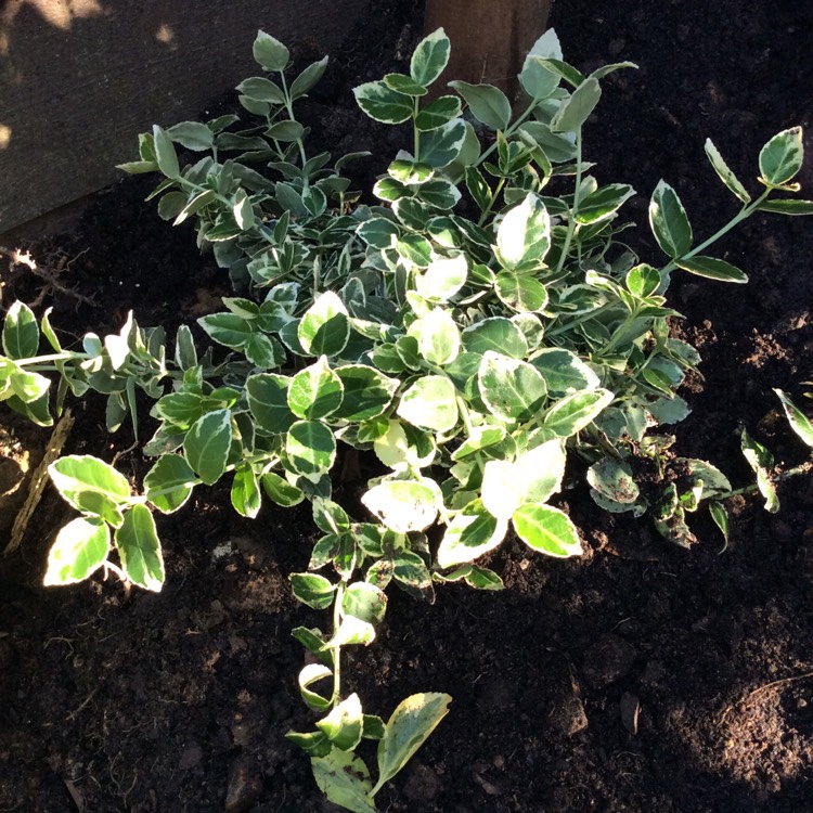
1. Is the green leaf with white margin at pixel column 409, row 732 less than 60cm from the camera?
Yep
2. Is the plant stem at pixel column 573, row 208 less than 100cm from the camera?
Yep
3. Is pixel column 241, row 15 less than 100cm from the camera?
Yep
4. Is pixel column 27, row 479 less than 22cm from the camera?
Nope
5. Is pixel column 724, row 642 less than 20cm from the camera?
Nope
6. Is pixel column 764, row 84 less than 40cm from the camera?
Nope
